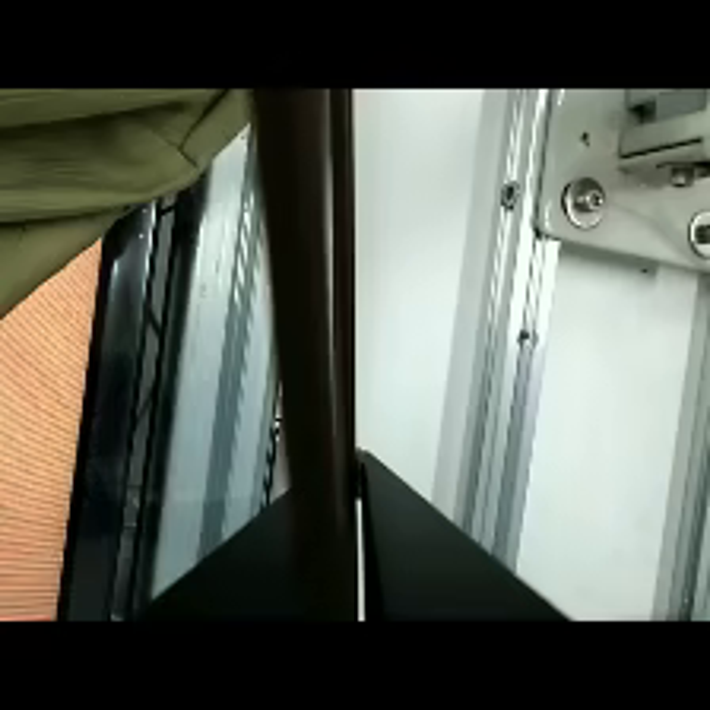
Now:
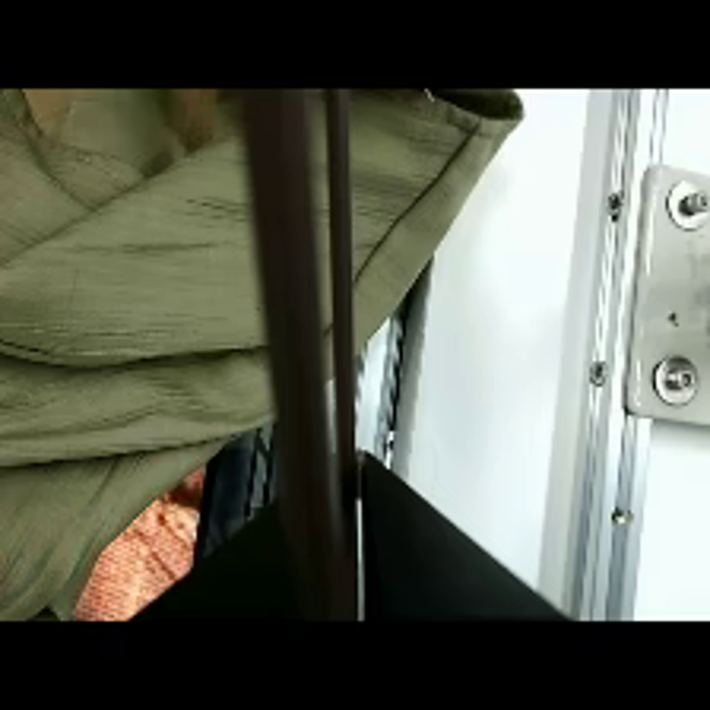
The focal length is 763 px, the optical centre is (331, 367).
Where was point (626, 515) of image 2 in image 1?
[531, 337]
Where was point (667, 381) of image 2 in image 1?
[576, 204]
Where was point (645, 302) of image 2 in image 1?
[559, 121]
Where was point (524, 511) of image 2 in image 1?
[433, 333]
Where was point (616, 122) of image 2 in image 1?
out of view
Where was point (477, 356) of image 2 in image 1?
[389, 170]
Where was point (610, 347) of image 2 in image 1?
[521, 170]
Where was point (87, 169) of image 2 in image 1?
out of view
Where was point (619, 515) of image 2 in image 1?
[525, 337]
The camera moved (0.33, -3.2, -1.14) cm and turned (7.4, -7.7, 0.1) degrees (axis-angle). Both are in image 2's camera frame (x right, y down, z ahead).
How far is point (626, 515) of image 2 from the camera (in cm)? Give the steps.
Match in image 1: (531, 337)
Lens distortion: small
Corrected for the turn = (531, 337) rotated by (-7.4, 7.7, -0.1) degrees = (646, 436)
Shift in y = 436 − 515 = -79 px
Pixels from centre = 436 − 367 = 69 px
Depth = (focal length × move down − pixels from centre × move ahead) ÷ shift = (763 × (-3.2) − 69 × (-1.14)) ÷ (-79) = (-2441.6 − (-78.66)) ÷ (-79) = -2362.94 ÷ (-79) = 29.9 cm
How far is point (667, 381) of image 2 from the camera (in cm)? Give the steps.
Match in image 1: (576, 204)
Lens distortion: small
Corrected for the turn = (576, 204) rotated by (-7.4, 7.7, -0.1) degrees = (689, 298)
Shift in y = 298 − 381 = -83 px
Pixels from centre = 298 − 367 = -69 px
Depth = (focal length × move down − pixels from centre × move ahead) ÷ shift = (763 × (-3.2) − (-69) × (-1.14)) ÷ (-83) = (-2441.6 − 78.66) ÷ (-83) = -2520.26 ÷ (-83) = 30.4 cm
